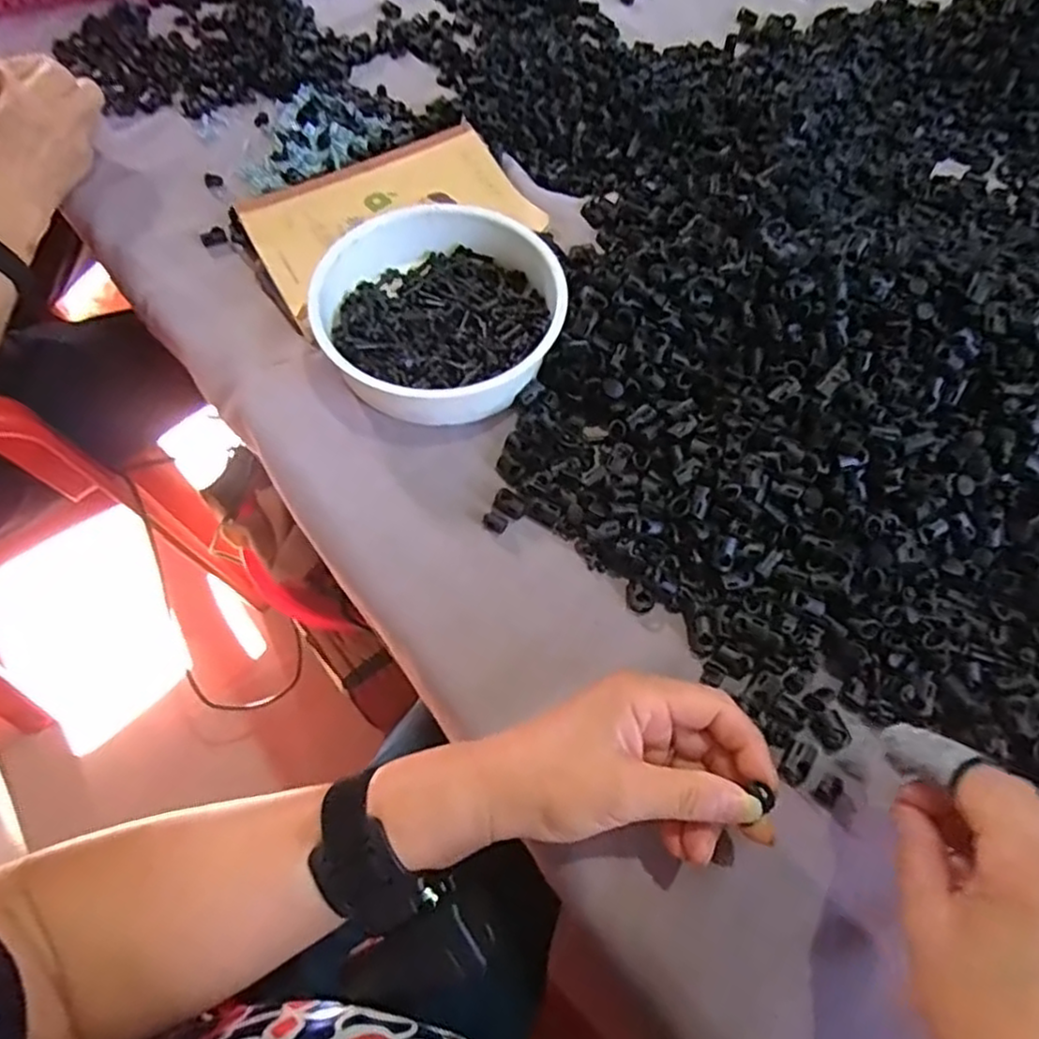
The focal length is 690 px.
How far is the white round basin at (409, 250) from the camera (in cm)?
47.3
